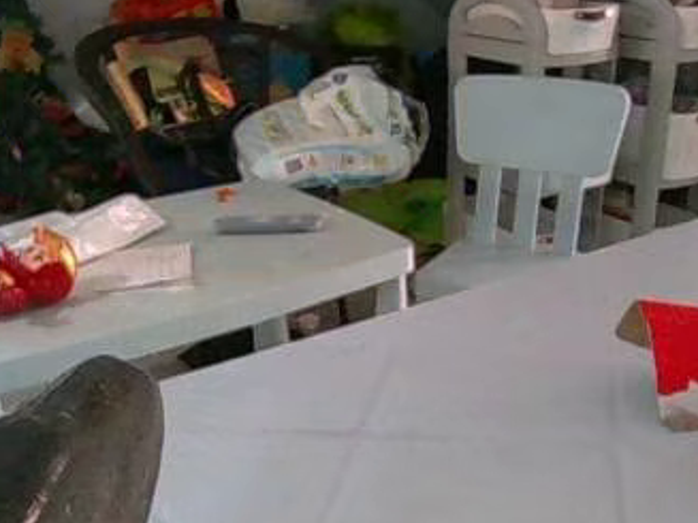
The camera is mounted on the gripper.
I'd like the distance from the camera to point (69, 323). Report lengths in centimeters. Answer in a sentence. Point (69, 323) is at a depth of 109 cm.
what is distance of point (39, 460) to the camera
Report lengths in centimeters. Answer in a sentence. Measured from the camera, point (39, 460) is 7 cm away.
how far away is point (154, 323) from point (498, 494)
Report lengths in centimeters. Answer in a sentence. Between point (498, 494) and point (154, 323), the distance is 81 cm.
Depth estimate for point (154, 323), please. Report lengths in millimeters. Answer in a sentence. Measured from the camera, point (154, 323) is 1092 mm away.
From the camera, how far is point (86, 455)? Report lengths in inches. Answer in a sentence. From where the picture was taken, point (86, 455) is about 3 in away.
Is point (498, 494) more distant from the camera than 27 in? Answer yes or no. no
